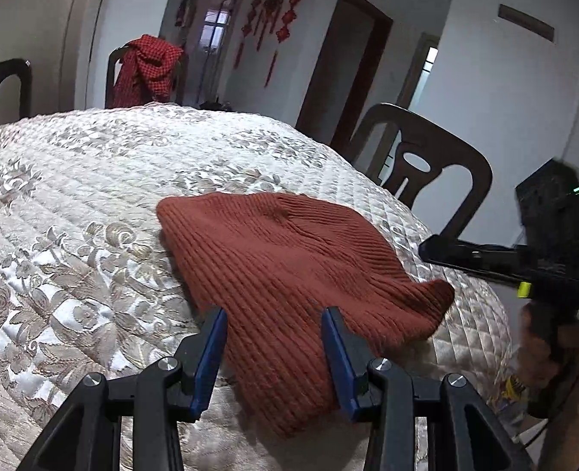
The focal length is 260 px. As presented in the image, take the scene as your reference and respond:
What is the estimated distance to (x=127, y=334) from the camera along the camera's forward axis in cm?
13.8

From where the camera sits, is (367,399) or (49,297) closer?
(367,399)

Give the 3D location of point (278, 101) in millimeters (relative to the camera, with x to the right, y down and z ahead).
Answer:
(-89, -1332, 2408)

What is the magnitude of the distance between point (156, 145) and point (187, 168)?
102mm

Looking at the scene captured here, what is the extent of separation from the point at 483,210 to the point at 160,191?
1483 mm

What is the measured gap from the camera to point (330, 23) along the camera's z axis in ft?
6.120

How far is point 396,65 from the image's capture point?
2.332m

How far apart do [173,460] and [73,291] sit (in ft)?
0.547

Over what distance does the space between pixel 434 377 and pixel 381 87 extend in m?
3.112

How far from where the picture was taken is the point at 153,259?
19.5 centimetres

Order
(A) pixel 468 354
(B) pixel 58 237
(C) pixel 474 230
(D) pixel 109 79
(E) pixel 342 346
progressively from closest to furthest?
(E) pixel 342 346, (B) pixel 58 237, (A) pixel 468 354, (D) pixel 109 79, (C) pixel 474 230

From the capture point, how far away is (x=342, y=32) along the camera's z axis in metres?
2.332

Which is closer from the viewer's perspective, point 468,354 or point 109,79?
point 468,354

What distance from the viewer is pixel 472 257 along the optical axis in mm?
155

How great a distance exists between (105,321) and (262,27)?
10.810ft

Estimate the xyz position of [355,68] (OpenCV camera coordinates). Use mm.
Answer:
(826, -2009, 2668)

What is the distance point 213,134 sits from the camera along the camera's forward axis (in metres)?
0.474

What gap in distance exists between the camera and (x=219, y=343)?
9.8 centimetres

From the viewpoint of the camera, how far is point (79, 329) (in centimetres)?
12.3

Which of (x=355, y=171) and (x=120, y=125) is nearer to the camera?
(x=120, y=125)

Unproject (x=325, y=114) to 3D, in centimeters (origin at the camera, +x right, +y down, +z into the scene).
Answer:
(45.1, -145.1, 294.4)

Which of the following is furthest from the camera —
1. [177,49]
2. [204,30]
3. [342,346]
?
[204,30]

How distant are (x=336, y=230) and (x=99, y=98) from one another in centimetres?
171.6
